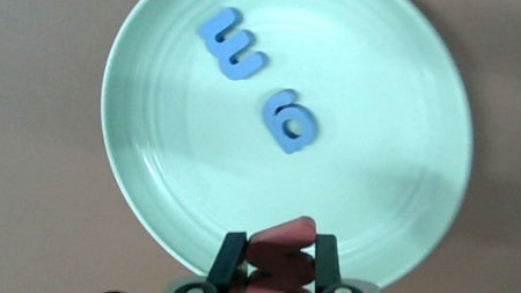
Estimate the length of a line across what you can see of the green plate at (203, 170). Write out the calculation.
Actual size ≈ 19.6 cm
Edge pixels: (102, 99), (470, 124)
Apparent size = sqrt((470 - 102)^2 + (124 - 99)^2) = 369 px
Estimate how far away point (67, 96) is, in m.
0.29
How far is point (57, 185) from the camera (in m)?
0.31
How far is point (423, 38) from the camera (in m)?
0.21
